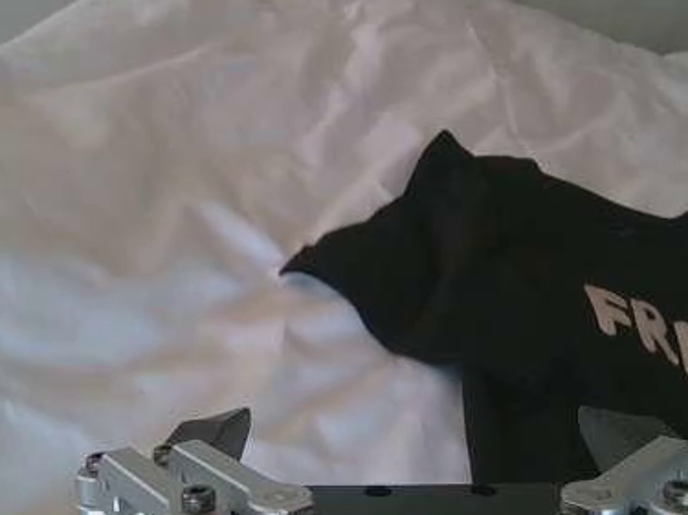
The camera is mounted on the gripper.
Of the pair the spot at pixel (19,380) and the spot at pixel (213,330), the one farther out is the spot at pixel (213,330).
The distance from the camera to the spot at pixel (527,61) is 42 inches.
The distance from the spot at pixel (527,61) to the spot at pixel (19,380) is 37 inches.
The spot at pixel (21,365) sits 12 inches from the camera.
